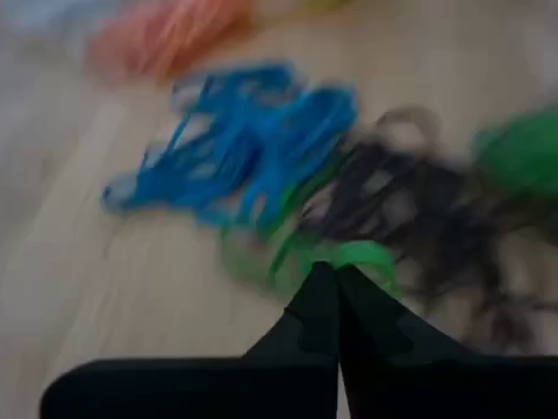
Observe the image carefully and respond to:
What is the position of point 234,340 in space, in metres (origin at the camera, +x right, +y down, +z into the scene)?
(-0.019, 0.056, 0.163)

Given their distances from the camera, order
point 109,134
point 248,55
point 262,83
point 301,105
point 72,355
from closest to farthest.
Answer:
point 72,355
point 301,105
point 109,134
point 262,83
point 248,55

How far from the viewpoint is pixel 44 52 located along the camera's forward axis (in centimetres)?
28.4

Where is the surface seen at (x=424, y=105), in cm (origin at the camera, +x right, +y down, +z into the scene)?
(9.9, -7.1, 24.9)

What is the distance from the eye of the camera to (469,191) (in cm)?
20.5

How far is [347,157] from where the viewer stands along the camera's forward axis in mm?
213

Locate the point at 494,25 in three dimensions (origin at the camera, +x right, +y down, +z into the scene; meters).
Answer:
(0.184, -0.157, 0.308)

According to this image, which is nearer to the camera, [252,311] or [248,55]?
[252,311]

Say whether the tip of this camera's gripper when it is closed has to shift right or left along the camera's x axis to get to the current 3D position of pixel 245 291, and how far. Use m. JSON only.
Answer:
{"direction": "left", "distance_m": 0.033}

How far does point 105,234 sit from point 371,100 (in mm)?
182

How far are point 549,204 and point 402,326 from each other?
0.605ft

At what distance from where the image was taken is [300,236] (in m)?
0.19

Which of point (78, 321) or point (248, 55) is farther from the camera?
point (248, 55)

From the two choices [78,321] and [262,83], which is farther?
[262,83]

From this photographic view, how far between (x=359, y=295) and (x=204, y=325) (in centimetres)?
10.4

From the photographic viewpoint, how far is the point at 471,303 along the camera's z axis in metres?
0.17

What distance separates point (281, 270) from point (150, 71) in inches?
6.91

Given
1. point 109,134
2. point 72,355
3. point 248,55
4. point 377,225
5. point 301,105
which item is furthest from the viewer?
point 248,55

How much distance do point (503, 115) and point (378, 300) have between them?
226 millimetres

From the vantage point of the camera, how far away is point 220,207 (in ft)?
0.64

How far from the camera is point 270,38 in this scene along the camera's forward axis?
29.5 cm

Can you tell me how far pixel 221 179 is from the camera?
19.8 centimetres

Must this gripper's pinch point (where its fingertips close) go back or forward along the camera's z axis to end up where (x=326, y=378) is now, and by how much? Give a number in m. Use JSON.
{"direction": "back", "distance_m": 0.074}

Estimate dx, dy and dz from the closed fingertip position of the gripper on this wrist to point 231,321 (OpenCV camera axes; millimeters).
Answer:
(-38, 30, 59)

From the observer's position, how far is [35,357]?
0.528 feet

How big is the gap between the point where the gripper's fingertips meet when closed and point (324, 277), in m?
0.02

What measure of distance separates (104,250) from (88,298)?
0.02 metres
